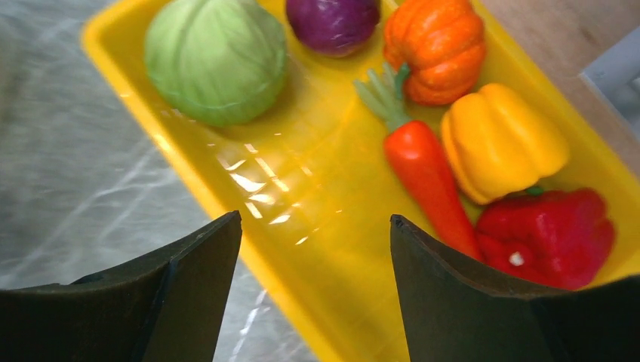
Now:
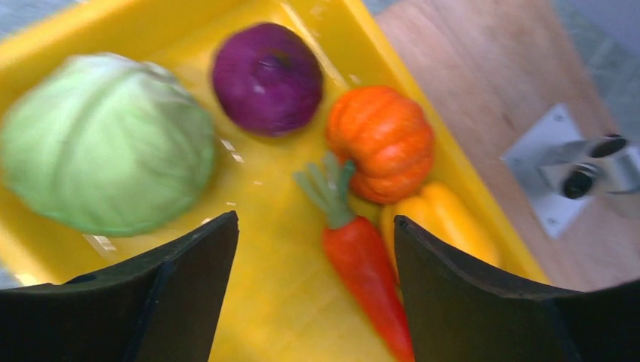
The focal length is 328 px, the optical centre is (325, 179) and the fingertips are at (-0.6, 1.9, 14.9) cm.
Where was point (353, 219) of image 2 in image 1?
[410, 121]
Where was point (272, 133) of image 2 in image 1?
[335, 48]
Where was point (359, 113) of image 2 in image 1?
[408, 10]
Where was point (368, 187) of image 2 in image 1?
[421, 83]
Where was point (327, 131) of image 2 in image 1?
[385, 46]
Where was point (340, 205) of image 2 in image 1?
[397, 106]
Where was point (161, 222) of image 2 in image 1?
[245, 106]
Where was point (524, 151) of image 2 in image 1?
[609, 65]
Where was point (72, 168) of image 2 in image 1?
[186, 48]
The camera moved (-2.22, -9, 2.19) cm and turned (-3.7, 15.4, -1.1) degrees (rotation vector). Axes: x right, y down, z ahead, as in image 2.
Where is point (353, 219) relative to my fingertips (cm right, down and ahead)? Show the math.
Same point in image 1: (410, 121)
Lens distortion: small
Corrected for the turn = (410, 121) rotated by (3.7, -15.4, 1.1) degrees = (322, 102)
Parallax in y = 102 - 219 = -117 px
Pixels from centre = 102 - 179 = -77 px
Depth = (focal length · move down - pixels from centre · move ahead) / parallax = (328 · (-9) - (-77) · 2.19) / (-117) = (-2952 - (-168.63)) / (-117) = -2783.37 / (-117) = 23.8 cm
Right of the camera = (x - centre x) · depth / focal length = (353 - 325) · 23.8 / 328 = 2.0 cm
Down from the camera = (y - centre y) · depth / focal length = (219 - 179) · 23.8 / 328 = 2.9 cm
Offset = (right, down, depth) - fingertips = (2.0, 2.9, 23.8) - (-0.6, 1.9, 14.9) = (2.6, 1.0, 8.9) cm
Would the fingertips close on that exact spot? no
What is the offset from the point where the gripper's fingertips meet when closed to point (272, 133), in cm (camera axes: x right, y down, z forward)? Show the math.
Same point in image 1: (335, 48)
Lens distortion: small
Corrected for the turn = (335, 48) rotated by (3.7, -15.4, 1.1) degrees = (247, 18)
Parallax in y = 18 - 133 = -115 px
Pixels from centre = 18 - 179 = -161 px
Depth = (focal length · move down - pixels from centre · move ahead) / parallax = (328 · (-9) - (-161) · 2.19) / (-115) = (-2952 - (-352.59)) / (-115) = -2599.41 / (-115) = 22.6 cm
Right of the camera = (x - centre x) · depth / focal length = (272 - 325) · 22.6 / 328 = -3.7 cm
Down from the camera = (y - centre y) · depth / focal length = (133 - 179) · 22.6 / 328 = -3.2 cm
Offset = (right, down, depth) - fingertips = (-3.7, -3.2, 22.6) - (-0.6, 1.9, 14.9) = (-3.1, -5.1, 7.7) cm
Would the fingertips close on that exact spot? no
